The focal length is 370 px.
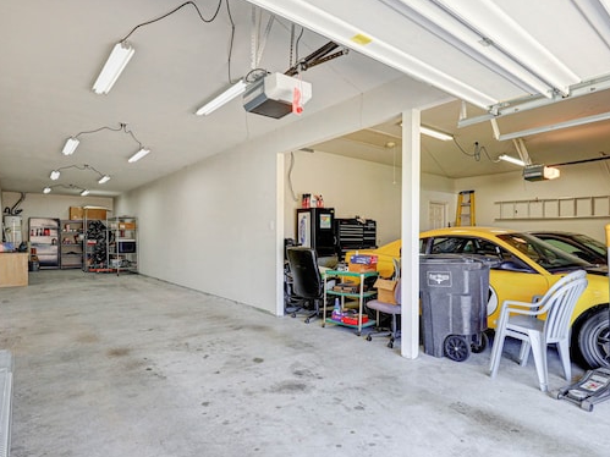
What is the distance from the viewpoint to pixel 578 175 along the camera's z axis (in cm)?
794

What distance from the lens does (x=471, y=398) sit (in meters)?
2.70

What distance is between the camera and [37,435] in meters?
2.21

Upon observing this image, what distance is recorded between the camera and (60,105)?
472 cm

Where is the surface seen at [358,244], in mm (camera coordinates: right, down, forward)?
(1018, 319, 6969)

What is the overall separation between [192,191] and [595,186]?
8.58 meters

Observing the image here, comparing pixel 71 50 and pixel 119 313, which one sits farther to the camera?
pixel 119 313

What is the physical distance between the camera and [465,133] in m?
5.90

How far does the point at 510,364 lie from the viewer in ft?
11.2

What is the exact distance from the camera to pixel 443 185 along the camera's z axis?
387 inches

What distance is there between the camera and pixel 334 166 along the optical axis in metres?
7.32

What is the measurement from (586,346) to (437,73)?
2741mm

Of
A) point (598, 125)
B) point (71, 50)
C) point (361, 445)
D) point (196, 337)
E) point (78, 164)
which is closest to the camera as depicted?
point (361, 445)

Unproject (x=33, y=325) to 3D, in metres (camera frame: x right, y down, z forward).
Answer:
(-3.72, 1.33, 5.01)

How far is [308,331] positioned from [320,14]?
3637 mm

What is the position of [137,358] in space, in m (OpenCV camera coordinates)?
(-1.67, 1.30, 3.63)

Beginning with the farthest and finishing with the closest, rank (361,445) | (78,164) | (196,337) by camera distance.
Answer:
(78,164)
(196,337)
(361,445)

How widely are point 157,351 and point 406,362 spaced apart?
2.56 m

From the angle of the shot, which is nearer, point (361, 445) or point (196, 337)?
point (361, 445)

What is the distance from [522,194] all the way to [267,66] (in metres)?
7.60

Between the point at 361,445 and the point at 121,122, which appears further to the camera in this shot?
the point at 121,122

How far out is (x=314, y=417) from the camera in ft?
7.98

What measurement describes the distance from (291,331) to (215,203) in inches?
140
